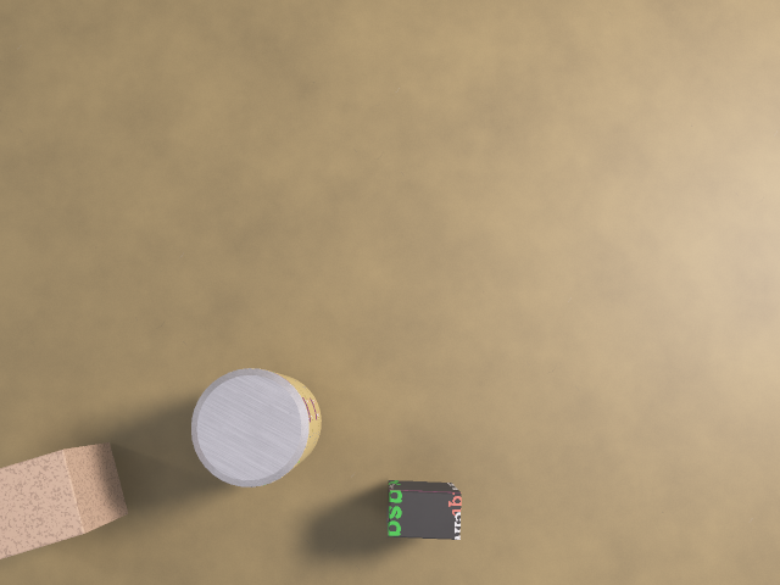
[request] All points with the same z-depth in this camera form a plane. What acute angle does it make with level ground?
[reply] 7 degrees
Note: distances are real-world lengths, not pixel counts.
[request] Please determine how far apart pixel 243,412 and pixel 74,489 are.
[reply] 11.5 cm
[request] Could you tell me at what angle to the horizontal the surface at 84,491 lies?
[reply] 90 degrees
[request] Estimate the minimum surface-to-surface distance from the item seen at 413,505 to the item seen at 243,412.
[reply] 5.5 cm
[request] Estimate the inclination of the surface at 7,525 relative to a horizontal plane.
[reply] 0 degrees
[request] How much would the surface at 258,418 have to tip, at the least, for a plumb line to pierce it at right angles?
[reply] 0 degrees
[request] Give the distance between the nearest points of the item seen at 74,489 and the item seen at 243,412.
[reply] 7.8 cm
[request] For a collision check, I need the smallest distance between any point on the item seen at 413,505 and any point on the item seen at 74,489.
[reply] 17.5 cm
